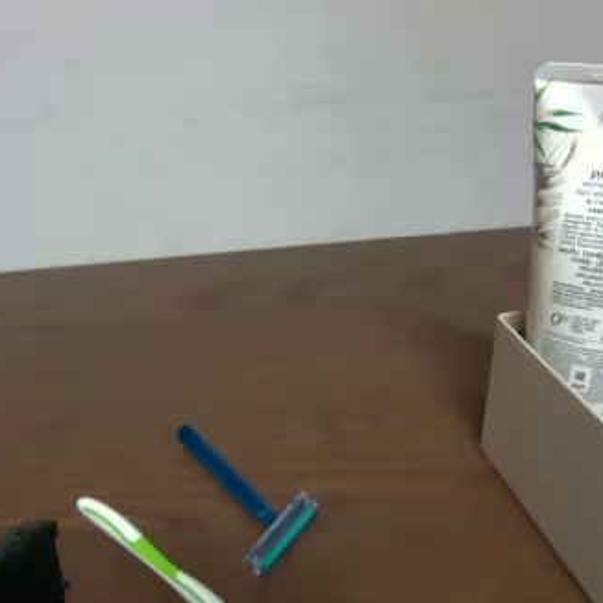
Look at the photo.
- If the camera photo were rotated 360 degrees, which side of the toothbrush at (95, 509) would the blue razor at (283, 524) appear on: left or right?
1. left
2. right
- 2
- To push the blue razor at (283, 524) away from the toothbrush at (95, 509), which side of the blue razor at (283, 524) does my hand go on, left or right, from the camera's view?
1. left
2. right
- 1
